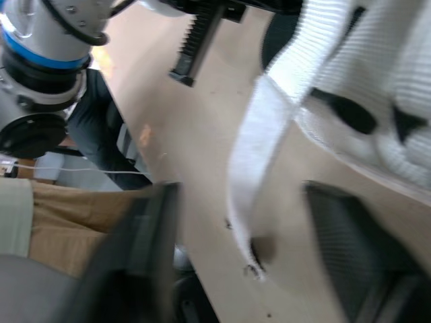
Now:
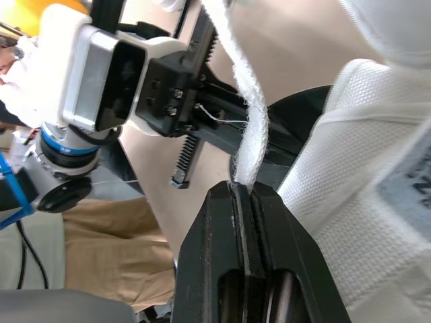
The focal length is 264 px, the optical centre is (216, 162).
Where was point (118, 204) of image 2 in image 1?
[99, 194]
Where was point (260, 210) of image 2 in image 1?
on the gripper
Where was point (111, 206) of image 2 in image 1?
[91, 196]
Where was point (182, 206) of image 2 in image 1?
[176, 153]
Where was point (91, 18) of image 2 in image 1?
out of view
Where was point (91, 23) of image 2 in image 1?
out of view
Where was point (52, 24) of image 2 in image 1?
out of view
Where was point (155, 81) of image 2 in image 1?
out of view
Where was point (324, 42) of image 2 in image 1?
out of view
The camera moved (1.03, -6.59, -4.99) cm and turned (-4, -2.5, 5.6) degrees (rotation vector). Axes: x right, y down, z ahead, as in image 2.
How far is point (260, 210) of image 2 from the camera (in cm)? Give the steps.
In image 1: it moves with the camera, so can't triangulate
Depth ≈ 7.1 cm
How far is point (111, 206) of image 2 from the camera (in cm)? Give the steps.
In image 1: (91, 196)
Lens distortion: small
Corrected for the turn = (91, 196) rotated by (4, 2.5, -5.6) degrees = (109, 188)
Parallax in y = 188 - 206 = -18 px
Pixels from centre = 188 - 162 = 26 px
Depth = (focal length · move down - pixels from centre · move ahead) / parallax = (264 · (-6.59) - 26 · (-4.99)) / (-18) = (-1739.76 - (-129.74)) / (-18) = -1610.02 / (-18) = 89.4 cm
